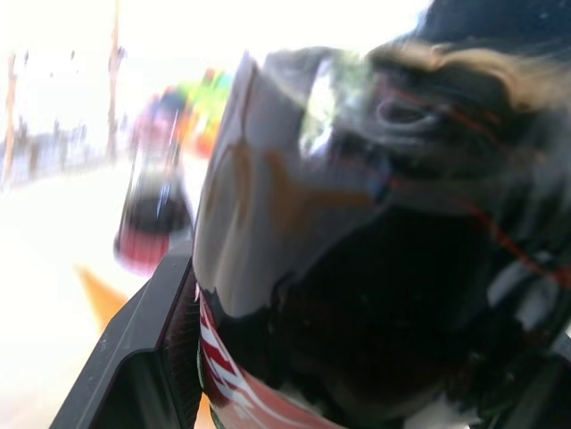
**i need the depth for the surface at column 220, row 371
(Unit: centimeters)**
It's 6.2 centimeters away.

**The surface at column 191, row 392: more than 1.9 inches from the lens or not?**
yes

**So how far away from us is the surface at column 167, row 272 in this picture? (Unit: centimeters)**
Roughly 7.1 centimeters from the viewpoint.

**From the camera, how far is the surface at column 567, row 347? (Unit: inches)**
2.4 inches or so.

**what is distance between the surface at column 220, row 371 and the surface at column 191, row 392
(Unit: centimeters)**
1.0 centimeters

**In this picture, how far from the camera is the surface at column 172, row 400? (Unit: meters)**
Close to 0.063 meters.

